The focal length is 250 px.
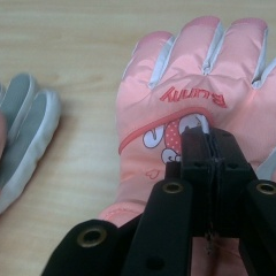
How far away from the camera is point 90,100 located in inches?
10.43

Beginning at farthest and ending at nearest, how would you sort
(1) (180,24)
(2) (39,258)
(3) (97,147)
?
(1) (180,24), (3) (97,147), (2) (39,258)

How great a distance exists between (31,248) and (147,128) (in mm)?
143

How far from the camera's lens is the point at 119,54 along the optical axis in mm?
289

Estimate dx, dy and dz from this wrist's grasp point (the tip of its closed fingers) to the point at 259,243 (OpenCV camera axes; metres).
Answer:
(0.004, 0.020, -0.048)

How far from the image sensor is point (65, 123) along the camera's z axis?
25.7 cm

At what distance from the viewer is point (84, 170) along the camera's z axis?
9.01 inches

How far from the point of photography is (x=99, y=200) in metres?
0.21

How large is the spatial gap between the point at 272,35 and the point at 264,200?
0.27 metres

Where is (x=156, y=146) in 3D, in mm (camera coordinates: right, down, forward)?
(10, 4, 131)

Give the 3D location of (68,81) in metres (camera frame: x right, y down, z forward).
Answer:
(-0.073, -0.061, 0.283)

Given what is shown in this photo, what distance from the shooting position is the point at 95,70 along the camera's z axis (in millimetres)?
284

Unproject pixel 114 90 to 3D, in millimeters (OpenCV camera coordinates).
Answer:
(-23, -49, 266)

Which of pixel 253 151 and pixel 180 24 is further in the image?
pixel 180 24

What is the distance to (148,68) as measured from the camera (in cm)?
15.5

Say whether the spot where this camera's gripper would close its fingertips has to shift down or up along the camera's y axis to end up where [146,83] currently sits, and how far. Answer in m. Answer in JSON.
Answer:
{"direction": "up", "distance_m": 0.041}

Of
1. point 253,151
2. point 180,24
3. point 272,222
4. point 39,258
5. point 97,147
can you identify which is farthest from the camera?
point 180,24

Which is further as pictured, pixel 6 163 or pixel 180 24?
pixel 180 24

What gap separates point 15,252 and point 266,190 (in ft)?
0.67

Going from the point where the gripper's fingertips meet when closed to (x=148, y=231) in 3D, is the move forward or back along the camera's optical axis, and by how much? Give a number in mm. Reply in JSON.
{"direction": "back", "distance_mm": 53}

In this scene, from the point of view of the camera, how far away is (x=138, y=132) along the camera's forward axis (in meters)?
0.14

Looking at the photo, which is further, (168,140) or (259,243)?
(168,140)

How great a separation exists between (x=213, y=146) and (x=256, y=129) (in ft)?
0.13

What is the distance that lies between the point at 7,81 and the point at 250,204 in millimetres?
302

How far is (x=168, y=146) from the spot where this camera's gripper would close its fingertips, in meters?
0.02

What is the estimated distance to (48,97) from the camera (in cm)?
23.2

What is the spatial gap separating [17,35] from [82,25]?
80mm
